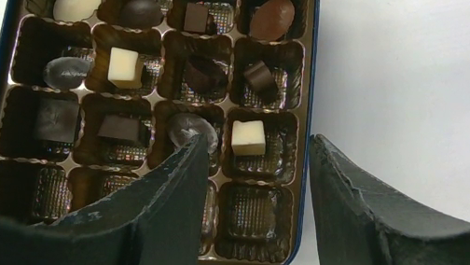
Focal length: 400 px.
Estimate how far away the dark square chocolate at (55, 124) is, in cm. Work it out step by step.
Real size ≈ 2.6 cm
Endpoints: (53, 141), (59, 100)
Apparent size = √((59 - 53)² + (141 - 100)²) = 41 px
Distance from the camera = focal length · real size / apparent size = 400 · 2.6 / 41 = 25.4 cm
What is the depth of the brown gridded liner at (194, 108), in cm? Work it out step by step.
Real size ≈ 17.6 cm
Endpoints: (3, 88), (307, 121)
Apparent size = √((307 - 3)² + (121 - 88)²) = 306 px
Distance from the camera = focal length · real size / apparent size = 400 · 17.6 / 306 = 23.0 cm
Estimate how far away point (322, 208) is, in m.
0.106
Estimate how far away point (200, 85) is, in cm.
26.2
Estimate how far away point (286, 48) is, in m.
0.253
